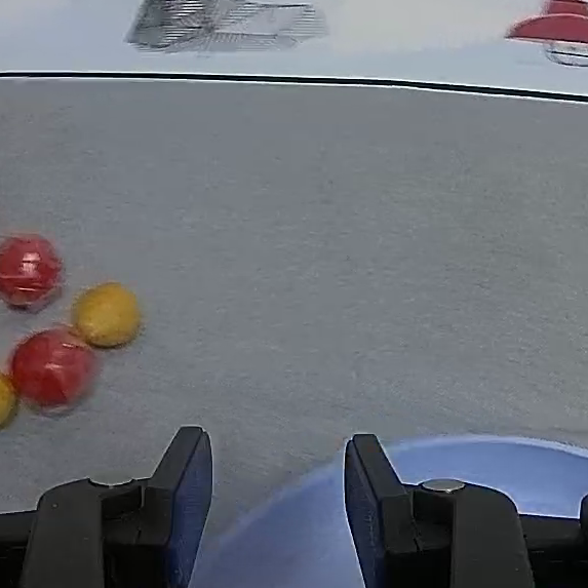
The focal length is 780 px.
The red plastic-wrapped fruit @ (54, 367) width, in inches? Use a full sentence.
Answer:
The red plastic-wrapped fruit @ (54, 367) measures 1.3 in across.
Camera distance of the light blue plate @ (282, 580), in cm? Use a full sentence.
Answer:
Seen from the camera, the light blue plate @ (282, 580) lies at a depth of 22.5 cm.
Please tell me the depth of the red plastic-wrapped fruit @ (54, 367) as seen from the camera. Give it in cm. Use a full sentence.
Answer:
From the viewpoint of this photo, the red plastic-wrapped fruit @ (54, 367) is 28.2 cm away.
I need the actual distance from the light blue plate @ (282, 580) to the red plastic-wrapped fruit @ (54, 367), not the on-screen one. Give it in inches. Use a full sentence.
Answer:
distance from the light blue plate @ (282, 580) to the red plastic-wrapped fruit @ (54, 367) is roughly 4.6 in
